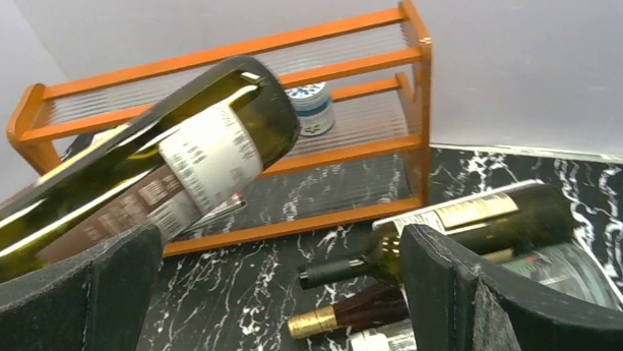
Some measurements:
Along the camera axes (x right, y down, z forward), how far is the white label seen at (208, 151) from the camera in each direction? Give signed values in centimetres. (-5.1, -1.6, 23.8)
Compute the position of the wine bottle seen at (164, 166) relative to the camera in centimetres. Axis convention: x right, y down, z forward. (-7.4, -0.8, 23.3)
